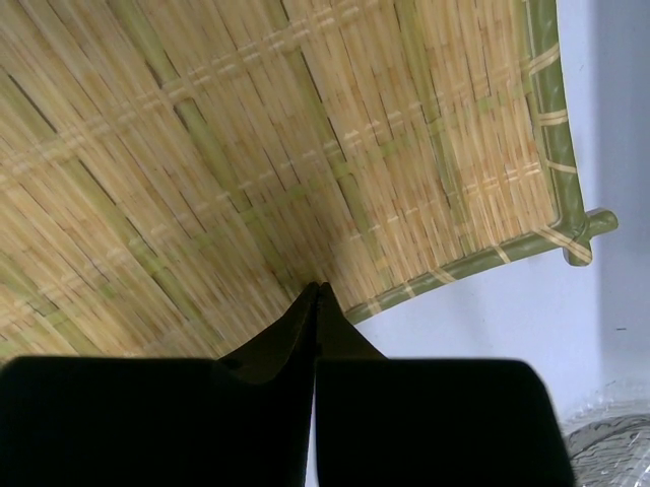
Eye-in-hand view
* **Distance (the surface at <616, 296>, the surface at <173, 92>) (inches):** 9.1
* **range to the surface at <624, 180> (inches):** 6.9
* **farther from lens, the surface at <59, 264> or the surface at <45, 50>:** surface at <59, 264>
* **distance from the surface at <45, 50> to the surface at <73, 161> (inches):** 1.1
* **the surface at <73, 161> range from camera (inches):** 4.3
